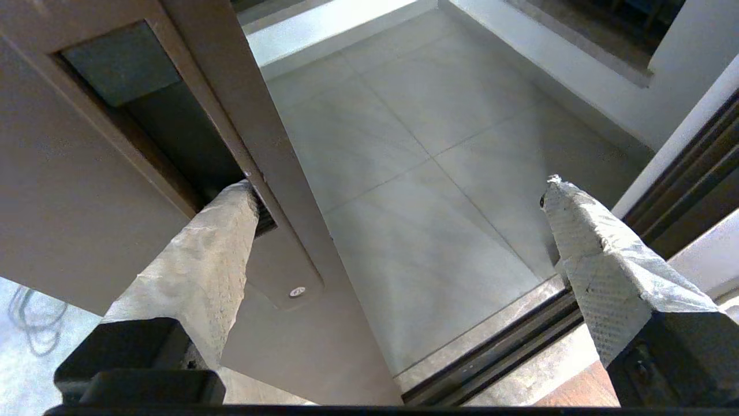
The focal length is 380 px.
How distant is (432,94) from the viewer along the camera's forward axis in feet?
5.573

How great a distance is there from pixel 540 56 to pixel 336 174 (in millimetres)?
1010

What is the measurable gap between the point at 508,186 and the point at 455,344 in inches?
25.00

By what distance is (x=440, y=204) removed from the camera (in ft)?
4.693

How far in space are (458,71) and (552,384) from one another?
1.340 metres

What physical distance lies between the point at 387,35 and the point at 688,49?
1.244 meters

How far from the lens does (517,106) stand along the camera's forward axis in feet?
5.310

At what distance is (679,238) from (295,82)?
1598mm

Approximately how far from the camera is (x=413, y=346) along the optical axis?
1.193 metres

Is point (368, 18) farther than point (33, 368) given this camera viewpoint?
Yes

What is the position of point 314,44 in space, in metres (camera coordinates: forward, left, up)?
(1.895, 0.274, 0.848)

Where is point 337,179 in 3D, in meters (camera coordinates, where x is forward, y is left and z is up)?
(1.527, 0.127, 0.134)

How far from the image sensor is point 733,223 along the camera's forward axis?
66.5 cm

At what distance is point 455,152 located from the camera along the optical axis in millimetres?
1538

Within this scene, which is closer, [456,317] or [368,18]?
[456,317]

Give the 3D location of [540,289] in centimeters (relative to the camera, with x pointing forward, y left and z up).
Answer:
(124.4, -57.0, -25.4)

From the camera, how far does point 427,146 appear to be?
156.1 centimetres

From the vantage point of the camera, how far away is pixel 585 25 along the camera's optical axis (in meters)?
1.399

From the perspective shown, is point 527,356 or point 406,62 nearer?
point 527,356

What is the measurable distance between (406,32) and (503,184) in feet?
3.230

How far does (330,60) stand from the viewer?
1864mm
